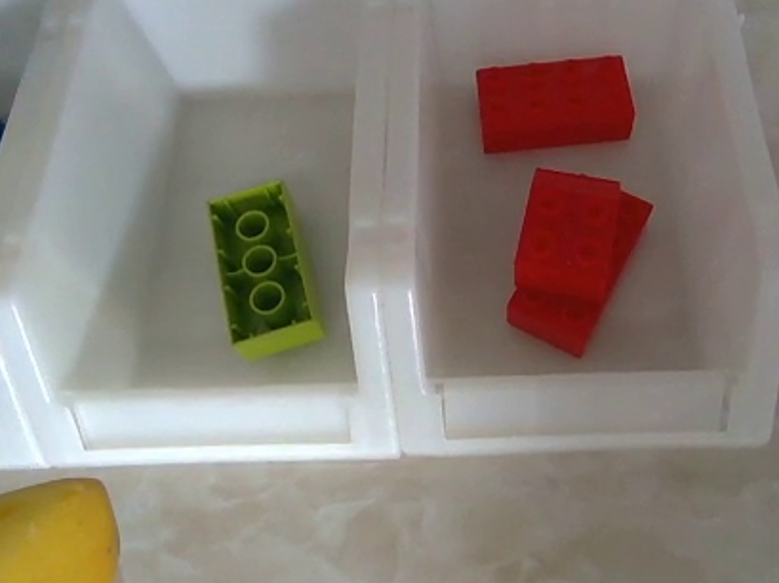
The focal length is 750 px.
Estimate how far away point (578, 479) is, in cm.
26.8
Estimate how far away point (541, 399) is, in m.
0.237
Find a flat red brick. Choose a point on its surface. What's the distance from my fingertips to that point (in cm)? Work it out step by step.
Where the fingertips would meet: pixel (485, 518), depth ≈ 9.3 cm
Flat red brick: pixel (555, 103), depth ≈ 31.2 cm
Forward = object depth - fingertip depth = 31.2 - 9.3 = 21.9 cm
Right of the fingertips ≈ 3.0 cm
Down from the fingertips ≈ -9.0 cm
Total distance = √(forward² + right² + down²) = √(21.9² + 3.0² + (-9.0)²) = 23.9 cm
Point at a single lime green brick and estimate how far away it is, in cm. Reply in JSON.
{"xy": [265, 269], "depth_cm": 29.5}
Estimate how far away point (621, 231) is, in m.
0.288
